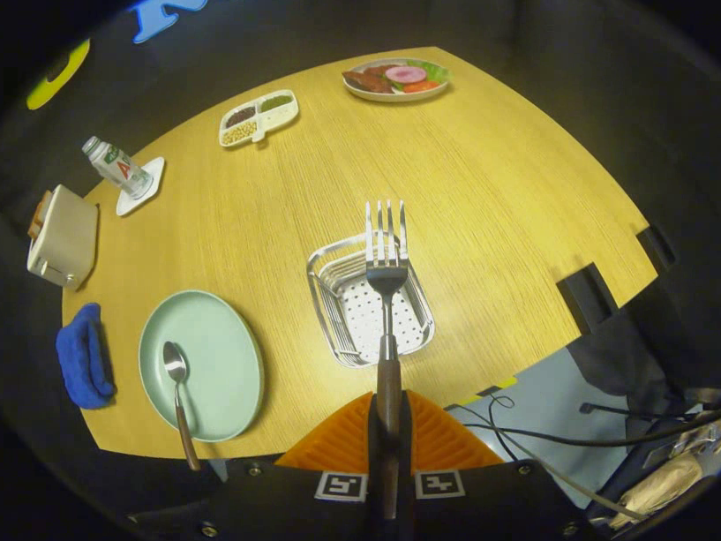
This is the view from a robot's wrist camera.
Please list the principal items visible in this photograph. Fork, metal basket, plates, spoon, divided dish, bottle, toaster, blue cloth
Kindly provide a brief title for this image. Gripper Holding Fork Above Wooden Table
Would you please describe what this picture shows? A gripper with orange fingers holds a fork over a wooden table set with a metal basket, a pale green plate with a spoon, a divided dish, a plate of food, a bottle, a toaster and a blue cloth.
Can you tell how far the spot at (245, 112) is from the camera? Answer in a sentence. The camera's distance to the spot at (245, 112) comes out to 467 mm.
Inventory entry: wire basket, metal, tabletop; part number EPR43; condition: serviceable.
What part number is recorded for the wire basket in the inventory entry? The recorded part number is EPR43.
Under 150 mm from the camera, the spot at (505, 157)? No.
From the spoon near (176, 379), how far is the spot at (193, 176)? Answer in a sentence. A string stretched from the spoon near (176, 379) to the spot at (193, 176) would measure 394 mm.
